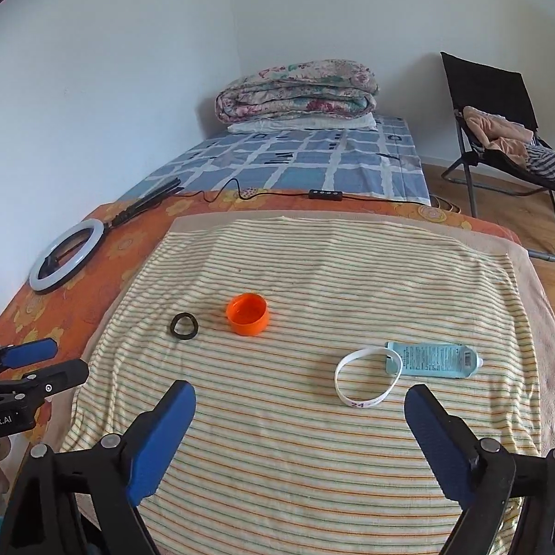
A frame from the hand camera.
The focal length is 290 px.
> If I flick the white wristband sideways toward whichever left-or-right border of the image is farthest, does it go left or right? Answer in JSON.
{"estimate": "left"}
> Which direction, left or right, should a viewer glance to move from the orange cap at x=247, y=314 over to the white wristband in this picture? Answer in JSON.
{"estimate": "right"}
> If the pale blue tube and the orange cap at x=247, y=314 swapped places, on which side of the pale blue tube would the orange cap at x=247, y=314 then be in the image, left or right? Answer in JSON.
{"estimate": "right"}
